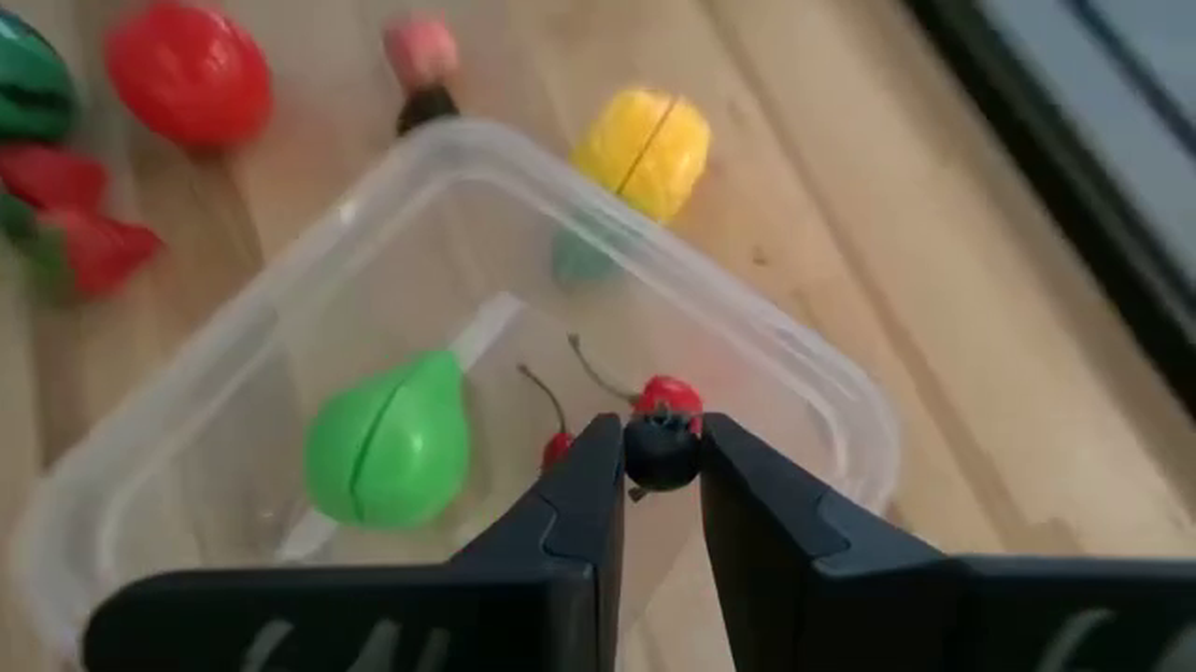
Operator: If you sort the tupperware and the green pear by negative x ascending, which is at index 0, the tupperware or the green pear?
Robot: The tupperware
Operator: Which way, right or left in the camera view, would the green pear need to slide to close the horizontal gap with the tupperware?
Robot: Right
